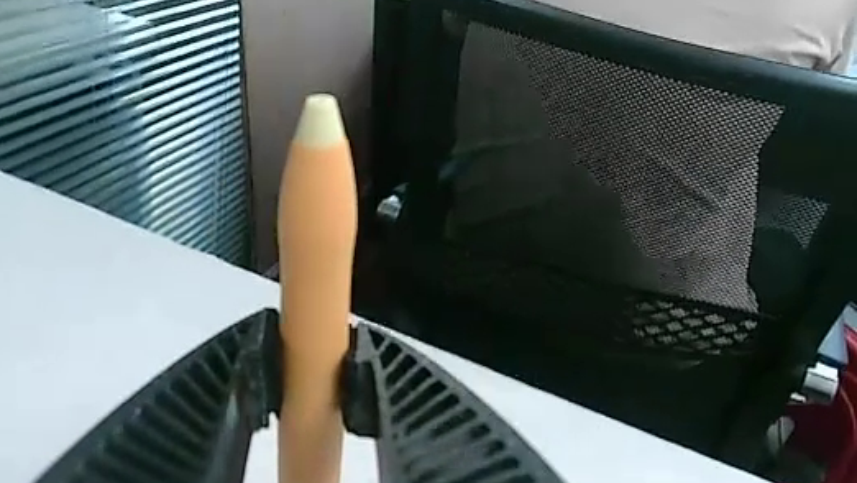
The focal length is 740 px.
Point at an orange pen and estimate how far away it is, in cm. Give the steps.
Pixel: (316, 202)
Edges: (281, 353), (347, 353)
Size in the image = 347 - 281 = 66 px
Physical size ~ 1.2 cm
Depth = focal length * physical size / size in the image = 740 * 1.2 / 66 = 13.5 cm
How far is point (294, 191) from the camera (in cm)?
12.3
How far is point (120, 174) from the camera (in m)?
1.144
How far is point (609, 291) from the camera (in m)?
0.796
